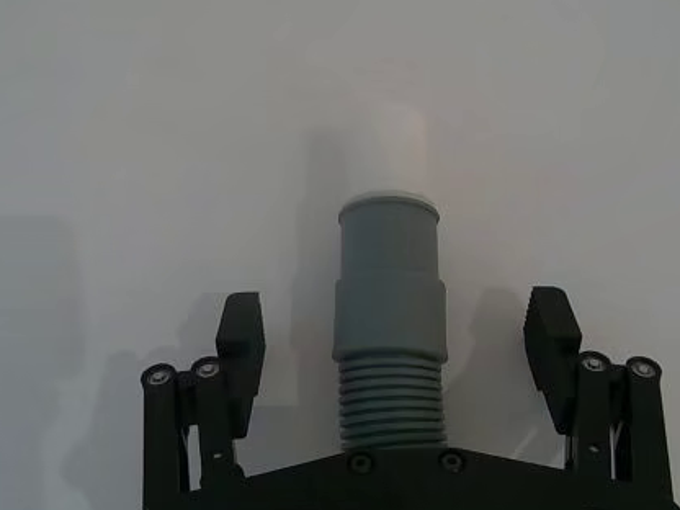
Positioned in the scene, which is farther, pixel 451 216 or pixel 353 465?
pixel 451 216

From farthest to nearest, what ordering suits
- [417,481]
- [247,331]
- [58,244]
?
[58,244] > [247,331] > [417,481]

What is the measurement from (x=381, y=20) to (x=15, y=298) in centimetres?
15.7

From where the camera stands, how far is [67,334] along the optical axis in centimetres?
20.9

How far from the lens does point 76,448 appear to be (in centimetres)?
19.7

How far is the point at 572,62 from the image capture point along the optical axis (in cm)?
21.6

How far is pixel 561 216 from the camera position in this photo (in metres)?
0.200

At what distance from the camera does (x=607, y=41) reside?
216mm

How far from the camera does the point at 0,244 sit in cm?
22.3

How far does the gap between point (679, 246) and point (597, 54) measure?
72 mm

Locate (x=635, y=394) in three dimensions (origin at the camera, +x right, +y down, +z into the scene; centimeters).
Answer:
(6.6, 3.1, 14.1)

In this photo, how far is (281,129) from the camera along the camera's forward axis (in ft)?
0.726

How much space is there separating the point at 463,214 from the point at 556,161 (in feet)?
0.117

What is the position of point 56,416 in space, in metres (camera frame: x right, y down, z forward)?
(-0.086, 0.049, 0.201)

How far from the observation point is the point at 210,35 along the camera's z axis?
23.5 centimetres

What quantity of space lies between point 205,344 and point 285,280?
0.104ft

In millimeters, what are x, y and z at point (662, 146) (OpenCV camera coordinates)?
(104, -35, 202)

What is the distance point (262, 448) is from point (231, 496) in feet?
0.257

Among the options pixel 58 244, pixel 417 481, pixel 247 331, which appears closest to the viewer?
pixel 417 481

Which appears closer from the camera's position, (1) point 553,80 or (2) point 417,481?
(2) point 417,481

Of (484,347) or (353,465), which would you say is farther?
(484,347)

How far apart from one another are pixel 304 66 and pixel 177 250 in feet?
0.257

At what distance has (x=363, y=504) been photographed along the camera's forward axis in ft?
0.362
